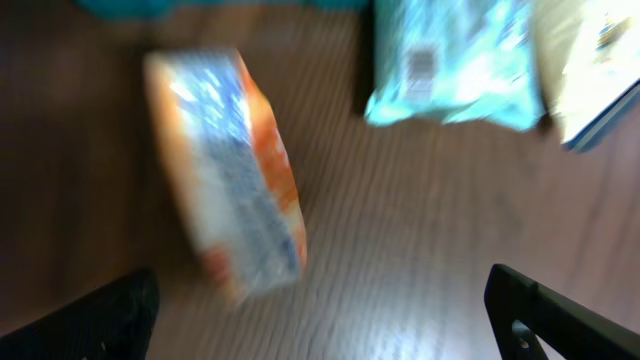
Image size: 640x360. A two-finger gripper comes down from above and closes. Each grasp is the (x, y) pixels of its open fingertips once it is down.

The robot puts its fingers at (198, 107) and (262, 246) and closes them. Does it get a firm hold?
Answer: No

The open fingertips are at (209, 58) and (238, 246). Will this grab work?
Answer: No

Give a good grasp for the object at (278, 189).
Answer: [[148, 198], [302, 157]]

